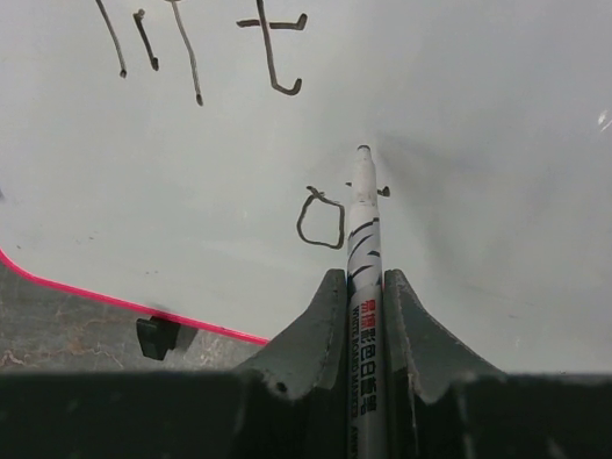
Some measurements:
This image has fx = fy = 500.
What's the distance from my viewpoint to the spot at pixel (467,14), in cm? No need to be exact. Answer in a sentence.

From the viewpoint of this photo, the spot at pixel (467,14) is 14 centimeters away.

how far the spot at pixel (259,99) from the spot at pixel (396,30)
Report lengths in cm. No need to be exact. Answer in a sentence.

The straight-line distance between the spot at pixel (259,99) and the spot at pixel (396,30) is 6 centimeters.

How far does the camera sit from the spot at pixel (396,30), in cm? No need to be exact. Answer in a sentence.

The distance between the lens and the spot at pixel (396,30) is 15 centimeters.

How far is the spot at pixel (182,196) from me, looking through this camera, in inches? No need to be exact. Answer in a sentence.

Along the camera's viewing axis, the spot at pixel (182,196) is 9 inches out.

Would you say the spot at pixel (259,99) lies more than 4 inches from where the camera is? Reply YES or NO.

YES.

